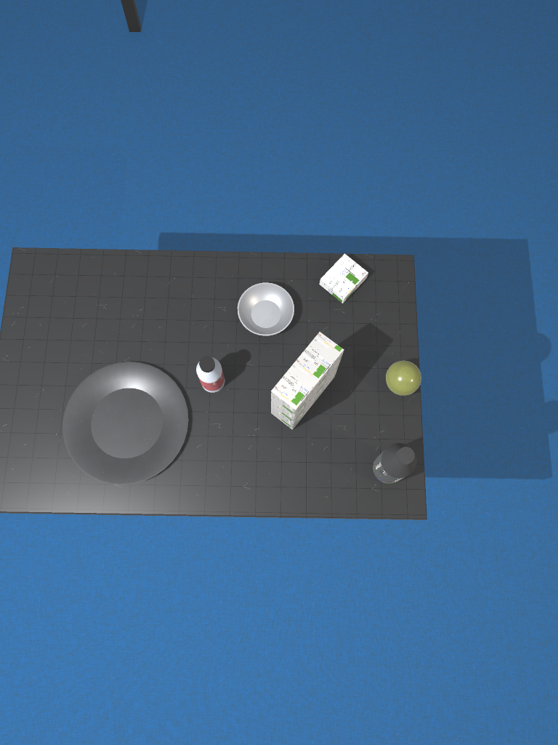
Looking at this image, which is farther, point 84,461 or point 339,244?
point 339,244

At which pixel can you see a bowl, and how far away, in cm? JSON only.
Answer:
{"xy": [265, 309], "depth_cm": 139.1}

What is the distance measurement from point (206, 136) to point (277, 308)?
1512 millimetres

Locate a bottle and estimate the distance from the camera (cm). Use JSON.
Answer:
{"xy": [210, 374], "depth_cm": 123.9}

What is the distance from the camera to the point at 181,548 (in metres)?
2.15

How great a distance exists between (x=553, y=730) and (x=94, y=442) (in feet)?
5.76

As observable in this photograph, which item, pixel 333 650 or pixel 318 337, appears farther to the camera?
pixel 333 650

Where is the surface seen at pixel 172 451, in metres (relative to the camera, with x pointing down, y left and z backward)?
(0.162, 0.219, -1.291)

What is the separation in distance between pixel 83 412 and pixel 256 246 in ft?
4.37

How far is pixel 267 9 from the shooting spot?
9.180 ft

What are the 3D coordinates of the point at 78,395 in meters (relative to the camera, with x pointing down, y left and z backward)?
(0.048, 0.422, -1.322)

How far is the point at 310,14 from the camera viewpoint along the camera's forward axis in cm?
279.3

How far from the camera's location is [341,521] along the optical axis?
218.3 centimetres

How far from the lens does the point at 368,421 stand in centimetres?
132.7

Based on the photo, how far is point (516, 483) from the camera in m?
2.23

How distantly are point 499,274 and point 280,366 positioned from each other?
1.44 metres

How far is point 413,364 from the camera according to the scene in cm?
129.8

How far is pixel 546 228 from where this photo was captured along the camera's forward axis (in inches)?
98.75

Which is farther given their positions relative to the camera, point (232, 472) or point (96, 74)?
point (96, 74)
